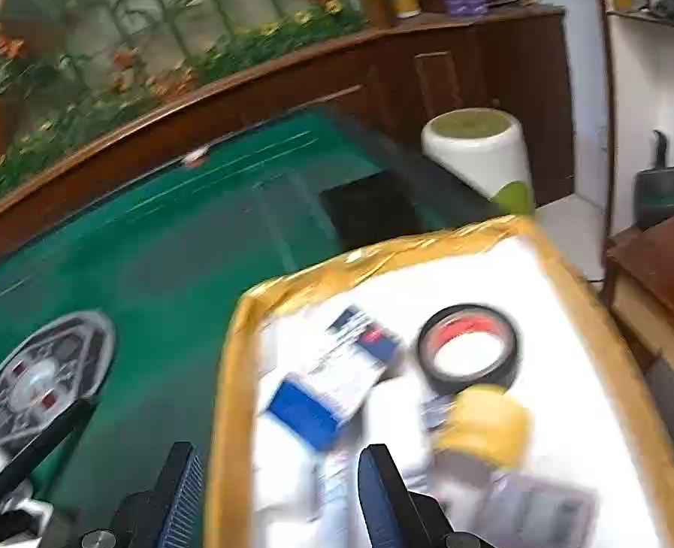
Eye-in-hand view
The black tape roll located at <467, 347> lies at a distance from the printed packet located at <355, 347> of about seventy millimetres.
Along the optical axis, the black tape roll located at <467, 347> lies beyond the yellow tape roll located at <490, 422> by sixty-six millimetres.
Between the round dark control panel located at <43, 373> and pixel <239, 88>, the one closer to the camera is the round dark control panel located at <43, 373>.
